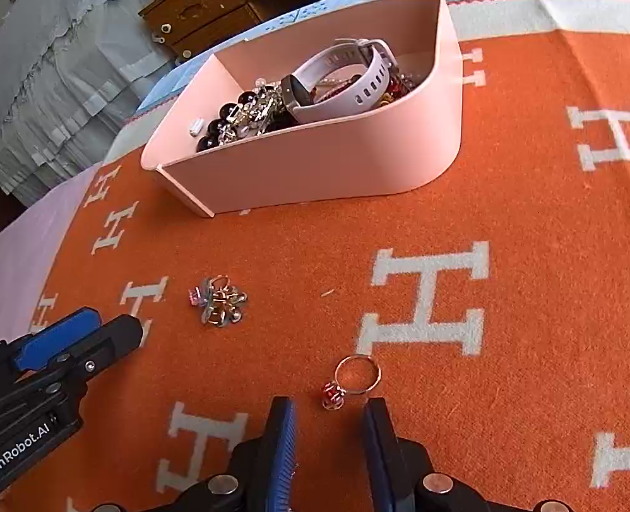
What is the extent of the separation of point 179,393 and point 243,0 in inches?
46.70

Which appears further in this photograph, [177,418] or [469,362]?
[177,418]

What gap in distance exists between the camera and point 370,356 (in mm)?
136

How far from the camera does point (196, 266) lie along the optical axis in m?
0.21

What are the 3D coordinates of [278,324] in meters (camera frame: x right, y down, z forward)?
(-0.016, 0.029, 0.163)

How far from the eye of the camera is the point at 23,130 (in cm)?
141.3

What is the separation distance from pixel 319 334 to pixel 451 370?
55 mm

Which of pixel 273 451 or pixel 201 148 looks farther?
pixel 201 148

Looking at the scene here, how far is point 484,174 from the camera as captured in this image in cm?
15.5

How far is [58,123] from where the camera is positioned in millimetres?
1333

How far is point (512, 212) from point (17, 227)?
4.795 ft

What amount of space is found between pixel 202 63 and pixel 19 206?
2369 millimetres

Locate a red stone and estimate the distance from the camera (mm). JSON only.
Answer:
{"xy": [352, 383], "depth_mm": 133}

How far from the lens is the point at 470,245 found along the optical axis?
14.1 centimetres

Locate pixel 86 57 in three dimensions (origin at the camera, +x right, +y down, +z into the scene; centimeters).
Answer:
(-80.7, -74.6, 108.3)

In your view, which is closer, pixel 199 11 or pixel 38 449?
pixel 38 449

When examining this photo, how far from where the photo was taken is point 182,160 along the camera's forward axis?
0.19 meters

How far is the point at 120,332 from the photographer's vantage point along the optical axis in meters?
0.17
